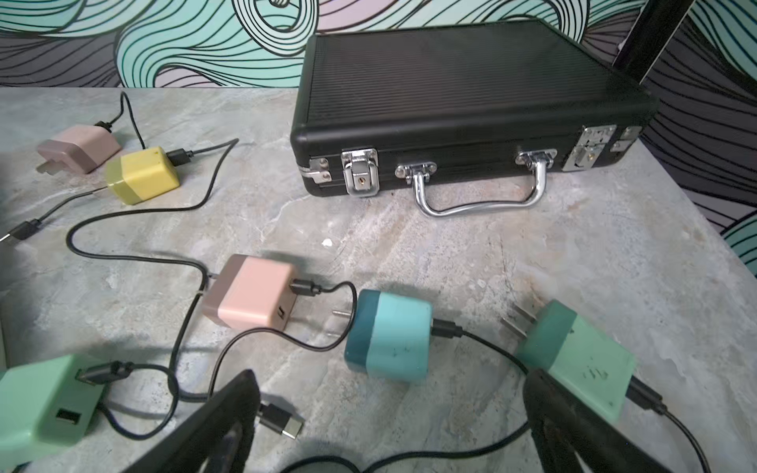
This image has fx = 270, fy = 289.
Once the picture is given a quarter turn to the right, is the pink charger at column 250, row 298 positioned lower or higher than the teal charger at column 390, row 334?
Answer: Higher.
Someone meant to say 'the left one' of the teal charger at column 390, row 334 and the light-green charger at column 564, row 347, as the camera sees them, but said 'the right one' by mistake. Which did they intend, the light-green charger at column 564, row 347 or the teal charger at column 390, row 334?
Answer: The teal charger.
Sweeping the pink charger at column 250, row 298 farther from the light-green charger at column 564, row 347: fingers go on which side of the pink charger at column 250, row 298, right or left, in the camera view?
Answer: Right.
